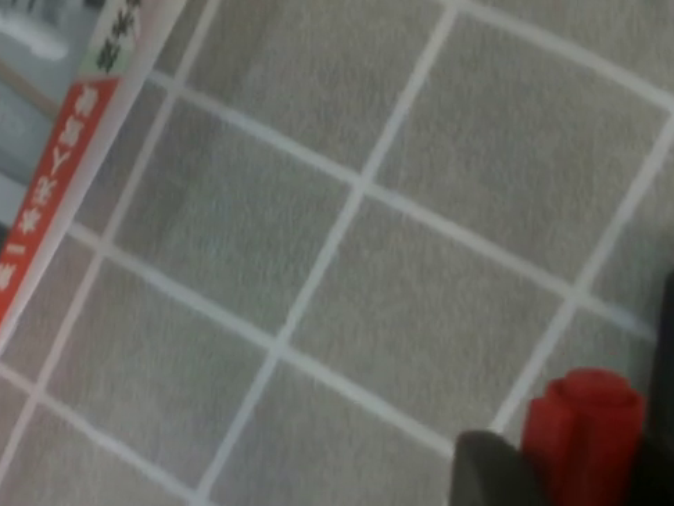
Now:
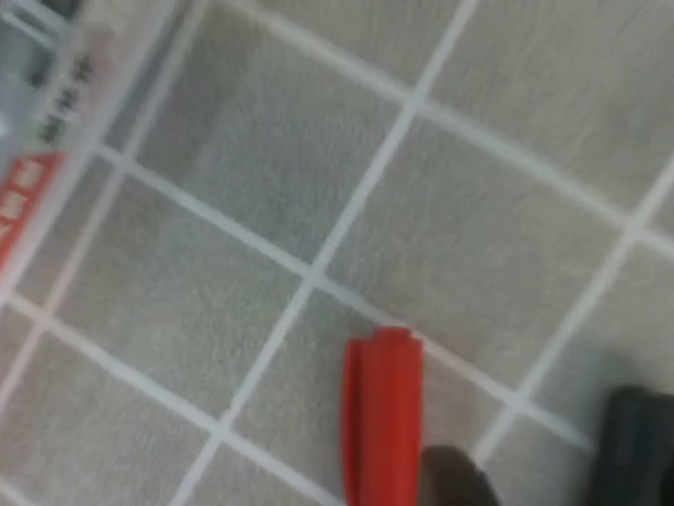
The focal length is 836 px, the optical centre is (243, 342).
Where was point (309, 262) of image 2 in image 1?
[359, 170]
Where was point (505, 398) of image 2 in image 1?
[563, 292]
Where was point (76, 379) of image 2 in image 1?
[137, 305]
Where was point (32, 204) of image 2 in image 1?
[89, 131]
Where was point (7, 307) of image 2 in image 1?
[69, 235]
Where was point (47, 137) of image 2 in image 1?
[102, 63]
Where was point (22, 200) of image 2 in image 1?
[80, 127]
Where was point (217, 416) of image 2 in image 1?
[273, 332]
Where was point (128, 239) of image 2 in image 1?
[181, 163]
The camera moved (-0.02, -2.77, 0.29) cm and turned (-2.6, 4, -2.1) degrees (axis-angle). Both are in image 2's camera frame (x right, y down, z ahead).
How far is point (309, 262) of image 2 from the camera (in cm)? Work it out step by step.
Same point in image 1: (359, 170)
Lens distortion: small
With the camera's turn undone = (359, 170) rotated by (2.6, -4, 2.1) degrees = (308, 135)
Shift in y = 135 - 262 = -127 px
Pixels from centre = 135 - 342 = -207 px
Depth = (focal length * move down - pixels from centre * move ahead) / shift = (836 * (-2.77) - (-207) * 0.29) / (-127) = (-2315.72 - (-60.03)) / (-127) = -2255.69 / (-127) = 17.8 cm
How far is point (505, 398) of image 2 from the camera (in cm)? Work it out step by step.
Same point in image 1: (563, 292)
Lens distortion: small
With the camera's turn undone = (563, 292) rotated by (2.6, -4, 2.1) degrees = (501, 266)
Shift in y = 266 - 398 = -132 px
Pixels from centre = 266 - 342 = -76 px
Depth = (focal length * move down - pixels from centre * move ahead) / shift = (836 * (-2.77) - (-76) * 0.29) / (-132) = (-2315.72 - (-22.04)) / (-132) = -2293.68 / (-132) = 17.4 cm
